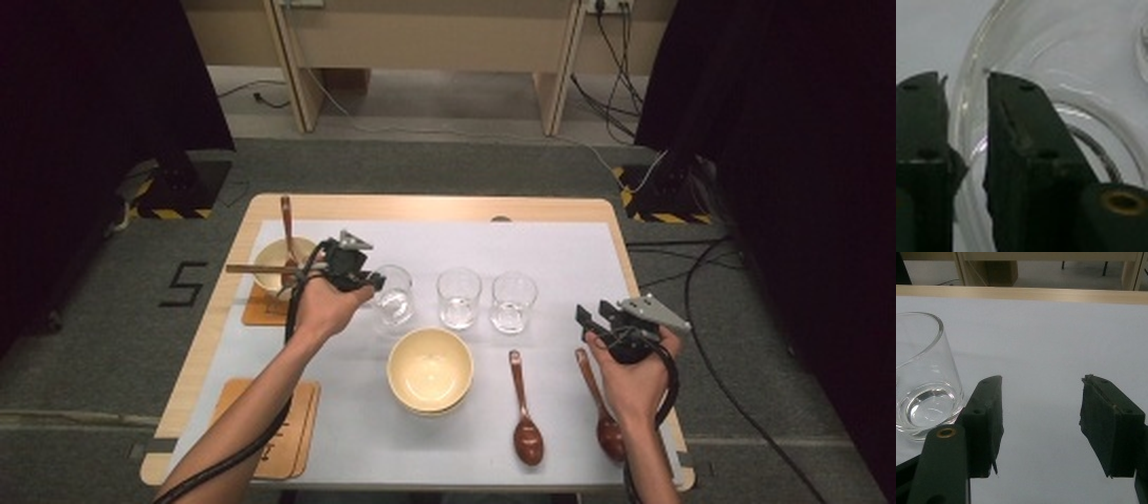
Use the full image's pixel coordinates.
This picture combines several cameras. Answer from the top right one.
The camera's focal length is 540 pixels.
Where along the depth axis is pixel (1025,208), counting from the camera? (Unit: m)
0.081 metres
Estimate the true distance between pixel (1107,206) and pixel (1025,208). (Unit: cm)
1.2 centimetres
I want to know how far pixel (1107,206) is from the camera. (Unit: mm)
75 millimetres
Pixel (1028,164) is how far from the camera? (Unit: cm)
8.0 centimetres
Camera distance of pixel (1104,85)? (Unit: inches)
7.5 inches
